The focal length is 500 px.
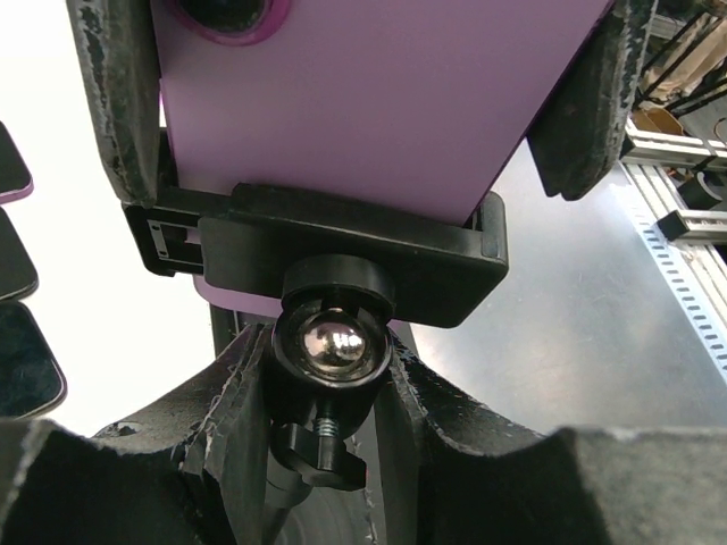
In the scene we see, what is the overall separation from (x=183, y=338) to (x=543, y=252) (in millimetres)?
344

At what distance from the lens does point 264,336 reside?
12.6cm

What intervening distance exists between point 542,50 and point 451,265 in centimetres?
4.5

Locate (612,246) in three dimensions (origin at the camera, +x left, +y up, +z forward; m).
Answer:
(-0.261, 0.027, 0.535)

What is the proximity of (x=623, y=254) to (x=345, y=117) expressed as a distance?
519 millimetres

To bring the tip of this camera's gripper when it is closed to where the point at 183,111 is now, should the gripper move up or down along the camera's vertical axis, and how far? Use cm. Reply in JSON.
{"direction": "up", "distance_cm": 5.1}

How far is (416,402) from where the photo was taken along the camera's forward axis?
87mm

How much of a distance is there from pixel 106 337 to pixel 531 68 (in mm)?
283

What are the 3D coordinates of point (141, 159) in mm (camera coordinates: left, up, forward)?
(36, 18, 77)

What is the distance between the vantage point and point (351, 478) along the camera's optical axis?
4.18 inches

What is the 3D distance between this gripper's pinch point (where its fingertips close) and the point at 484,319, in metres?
0.289

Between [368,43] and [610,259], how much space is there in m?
0.509

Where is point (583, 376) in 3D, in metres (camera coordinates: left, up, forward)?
(-0.184, -0.088, 0.426)

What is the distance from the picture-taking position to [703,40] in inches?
73.55

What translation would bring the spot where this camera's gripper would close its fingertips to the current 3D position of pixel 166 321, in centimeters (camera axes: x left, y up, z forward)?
(11.4, -1.2, 15.8)

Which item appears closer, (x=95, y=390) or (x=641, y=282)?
(x=95, y=390)

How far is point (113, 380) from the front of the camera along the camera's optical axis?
0.277 m

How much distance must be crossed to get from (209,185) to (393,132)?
0.137 ft

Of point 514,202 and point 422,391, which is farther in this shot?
point 514,202

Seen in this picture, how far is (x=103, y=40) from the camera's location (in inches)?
2.58

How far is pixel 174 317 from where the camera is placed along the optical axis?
1.019ft

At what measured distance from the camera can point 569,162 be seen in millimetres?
89

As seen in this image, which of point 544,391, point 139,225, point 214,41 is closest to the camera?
point 214,41

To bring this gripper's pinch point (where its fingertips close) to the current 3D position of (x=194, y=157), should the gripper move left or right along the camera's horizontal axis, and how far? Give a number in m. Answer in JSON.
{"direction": "left", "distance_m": 0.024}

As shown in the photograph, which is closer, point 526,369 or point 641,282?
point 526,369

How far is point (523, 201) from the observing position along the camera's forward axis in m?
0.514

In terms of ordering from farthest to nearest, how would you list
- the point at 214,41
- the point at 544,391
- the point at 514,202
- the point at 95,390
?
the point at 514,202 → the point at 544,391 → the point at 95,390 → the point at 214,41
